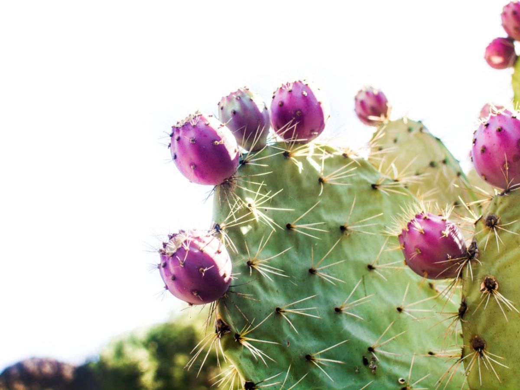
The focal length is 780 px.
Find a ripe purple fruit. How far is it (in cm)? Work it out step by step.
Location: (195, 267)
Opposite edges: (169, 235), (220, 297)
Size in pixels = sqrt((220 - 169)**2 + (297 - 235)**2) = 80 px
Physical size ~ 5.7 cm
Depth = focal length * physical size / size in pixels = 780 * 5.7 / 80 = 55.6 cm
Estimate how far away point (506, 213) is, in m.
0.559
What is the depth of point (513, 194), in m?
0.559
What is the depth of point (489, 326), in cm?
54.8
